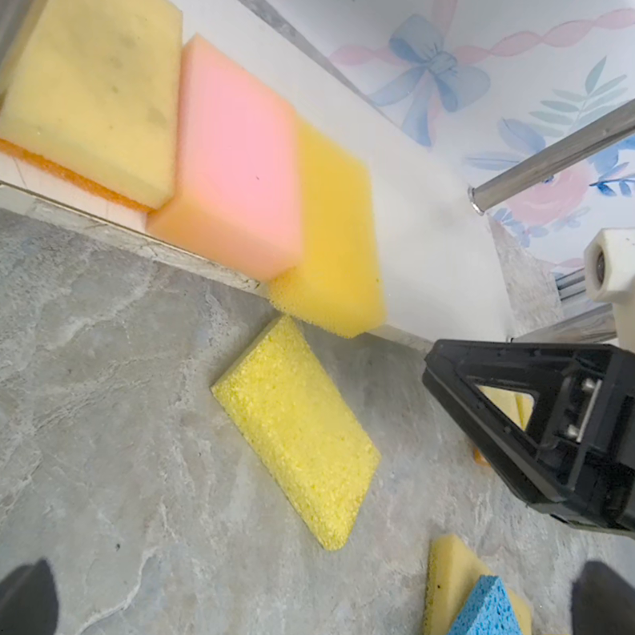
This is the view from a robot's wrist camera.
| longest extent of the pale yellow sponge at pixel 279,395 | 0.122 meters. |
| the orange-backed sponge at pixel 327,292–the pink sponge at pixel 231,215 distance | 0.071 meters. |
